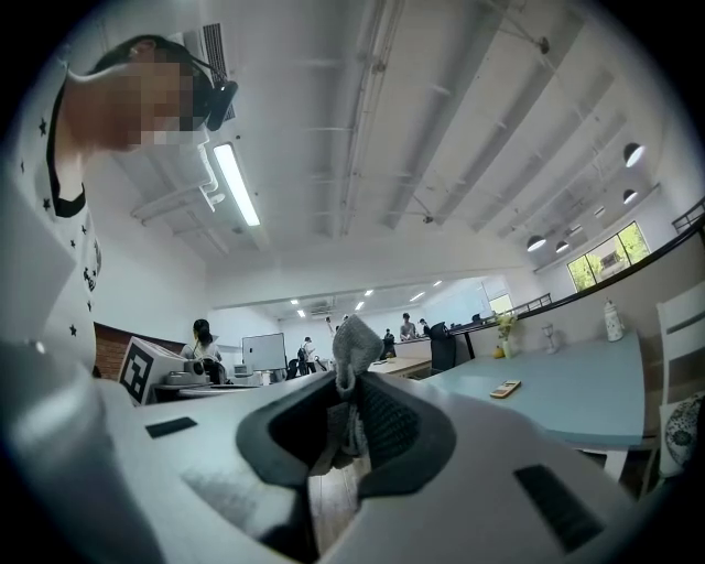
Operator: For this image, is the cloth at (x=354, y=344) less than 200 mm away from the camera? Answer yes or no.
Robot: Yes.
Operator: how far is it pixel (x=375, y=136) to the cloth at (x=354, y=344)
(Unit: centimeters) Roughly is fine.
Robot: Approx. 275 cm.
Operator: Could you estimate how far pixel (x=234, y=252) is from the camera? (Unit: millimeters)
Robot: Approx. 2932 mm.
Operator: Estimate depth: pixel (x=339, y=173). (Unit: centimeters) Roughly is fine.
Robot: Approx. 206 cm.
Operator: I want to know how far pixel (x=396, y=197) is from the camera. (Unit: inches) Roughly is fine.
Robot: Approx. 118 in.
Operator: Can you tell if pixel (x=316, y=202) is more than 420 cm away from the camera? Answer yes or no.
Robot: No.
